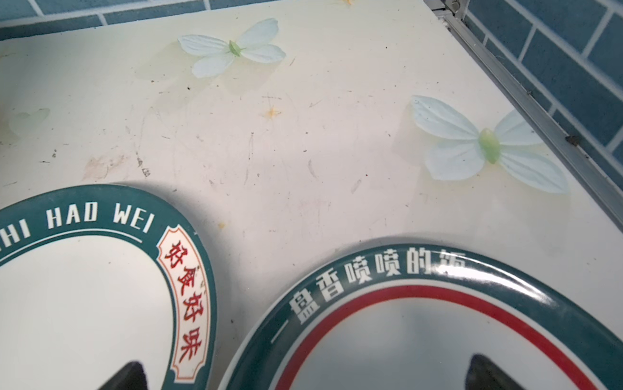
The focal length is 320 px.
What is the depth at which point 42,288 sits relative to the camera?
0.576 ft

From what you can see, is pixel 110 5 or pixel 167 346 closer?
pixel 167 346

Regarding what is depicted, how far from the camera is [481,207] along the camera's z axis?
20.1 cm

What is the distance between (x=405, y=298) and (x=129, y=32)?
1.225 ft

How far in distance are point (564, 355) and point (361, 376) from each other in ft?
0.291

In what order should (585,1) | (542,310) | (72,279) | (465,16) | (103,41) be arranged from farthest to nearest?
(465,16)
(103,41)
(585,1)
(72,279)
(542,310)

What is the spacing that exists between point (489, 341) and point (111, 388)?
156 millimetres

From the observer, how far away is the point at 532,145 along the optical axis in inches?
9.06

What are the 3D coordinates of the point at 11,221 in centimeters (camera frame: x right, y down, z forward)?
(-17.8, 1.4, 18.4)

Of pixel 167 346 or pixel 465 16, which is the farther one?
pixel 465 16

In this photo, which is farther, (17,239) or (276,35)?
(276,35)

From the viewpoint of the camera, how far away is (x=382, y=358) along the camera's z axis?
155 millimetres

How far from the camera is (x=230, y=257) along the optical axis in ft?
0.613

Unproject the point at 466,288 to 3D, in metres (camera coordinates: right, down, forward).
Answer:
(0.076, 0.043, 0.162)

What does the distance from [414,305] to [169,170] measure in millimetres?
178

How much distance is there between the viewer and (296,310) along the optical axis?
154 mm

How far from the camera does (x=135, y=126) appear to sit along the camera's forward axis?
253 mm

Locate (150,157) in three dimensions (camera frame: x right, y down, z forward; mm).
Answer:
(-120, -25, 233)

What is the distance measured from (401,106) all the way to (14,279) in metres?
0.277

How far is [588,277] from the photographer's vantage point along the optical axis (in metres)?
0.175

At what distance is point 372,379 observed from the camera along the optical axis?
0.150 m

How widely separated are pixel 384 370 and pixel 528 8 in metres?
0.354

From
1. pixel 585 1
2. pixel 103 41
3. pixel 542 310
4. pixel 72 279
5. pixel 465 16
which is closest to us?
pixel 542 310
